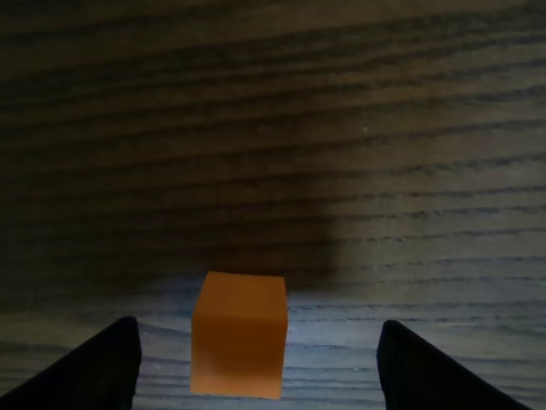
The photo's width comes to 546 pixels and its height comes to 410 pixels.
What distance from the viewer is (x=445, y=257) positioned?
12.0 cm

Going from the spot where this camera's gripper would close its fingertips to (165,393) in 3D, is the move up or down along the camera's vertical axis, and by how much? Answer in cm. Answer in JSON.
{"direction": "down", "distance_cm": 3.3}

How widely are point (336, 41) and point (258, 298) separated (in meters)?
0.075

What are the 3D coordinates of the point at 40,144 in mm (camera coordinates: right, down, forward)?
(-71, -19, 109)

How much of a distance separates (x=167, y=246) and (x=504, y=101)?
11.0 cm

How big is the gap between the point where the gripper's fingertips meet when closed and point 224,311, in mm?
11

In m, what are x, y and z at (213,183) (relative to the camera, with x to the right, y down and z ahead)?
(-0.018, -0.006, 0.113)

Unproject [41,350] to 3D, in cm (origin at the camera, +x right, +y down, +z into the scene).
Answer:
(-8.3, 5.2, 12.7)

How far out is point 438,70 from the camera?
106mm

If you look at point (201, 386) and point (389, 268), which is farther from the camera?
point (389, 268)

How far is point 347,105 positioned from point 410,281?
0.061m

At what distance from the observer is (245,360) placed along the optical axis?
0.095 meters

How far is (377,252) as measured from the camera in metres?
0.120

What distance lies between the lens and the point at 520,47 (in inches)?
4.14

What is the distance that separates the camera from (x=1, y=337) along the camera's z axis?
125 mm

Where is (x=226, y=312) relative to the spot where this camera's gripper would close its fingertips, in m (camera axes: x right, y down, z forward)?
(-0.008, -0.008, 0.000)

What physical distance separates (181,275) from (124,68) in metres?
0.065

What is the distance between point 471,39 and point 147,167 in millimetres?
100

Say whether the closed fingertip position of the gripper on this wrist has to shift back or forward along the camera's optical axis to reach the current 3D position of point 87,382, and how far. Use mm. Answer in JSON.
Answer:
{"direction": "back", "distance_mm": 25}

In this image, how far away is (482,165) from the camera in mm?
113

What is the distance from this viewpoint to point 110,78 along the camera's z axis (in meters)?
0.104

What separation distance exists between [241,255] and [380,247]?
44mm

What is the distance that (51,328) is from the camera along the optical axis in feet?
0.408

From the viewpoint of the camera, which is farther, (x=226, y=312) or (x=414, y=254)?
(x=414, y=254)

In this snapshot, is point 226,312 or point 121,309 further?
point 121,309
